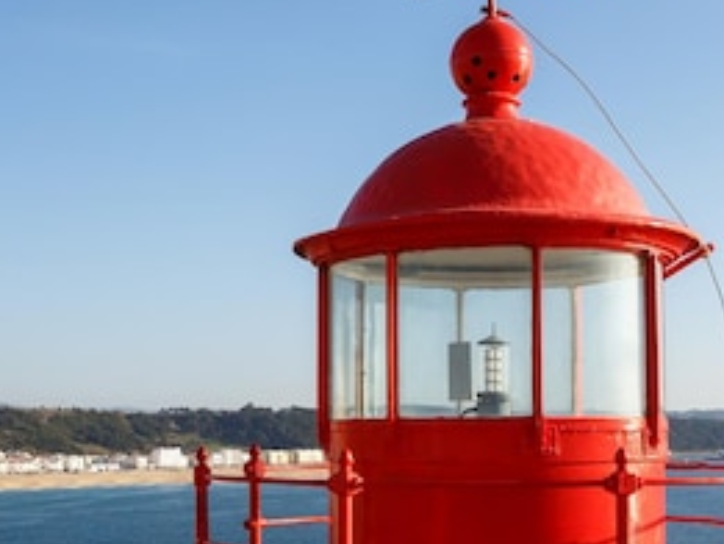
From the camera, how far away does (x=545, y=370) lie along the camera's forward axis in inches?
248

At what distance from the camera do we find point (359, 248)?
21.6 feet

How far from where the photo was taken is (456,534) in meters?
6.28

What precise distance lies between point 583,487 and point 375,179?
200cm

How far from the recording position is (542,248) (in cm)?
638

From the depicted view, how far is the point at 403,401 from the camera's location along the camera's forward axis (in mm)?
6468

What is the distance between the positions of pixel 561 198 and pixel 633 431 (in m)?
1.23

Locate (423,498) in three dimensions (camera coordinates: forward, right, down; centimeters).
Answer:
(637, 30, 112)

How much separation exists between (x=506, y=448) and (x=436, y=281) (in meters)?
0.93

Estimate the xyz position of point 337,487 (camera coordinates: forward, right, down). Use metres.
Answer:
(5.84, -0.11, 0.97)

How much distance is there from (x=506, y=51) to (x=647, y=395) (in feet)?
6.72

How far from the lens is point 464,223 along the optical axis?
6.26 m

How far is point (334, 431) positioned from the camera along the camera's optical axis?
694cm

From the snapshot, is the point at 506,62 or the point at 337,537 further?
the point at 506,62

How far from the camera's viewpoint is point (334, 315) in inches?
273

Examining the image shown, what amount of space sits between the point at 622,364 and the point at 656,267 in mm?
562

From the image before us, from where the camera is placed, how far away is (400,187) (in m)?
6.72

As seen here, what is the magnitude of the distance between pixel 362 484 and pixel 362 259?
117 centimetres

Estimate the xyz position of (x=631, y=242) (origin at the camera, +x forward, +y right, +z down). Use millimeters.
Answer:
(6588, 1351, -142)
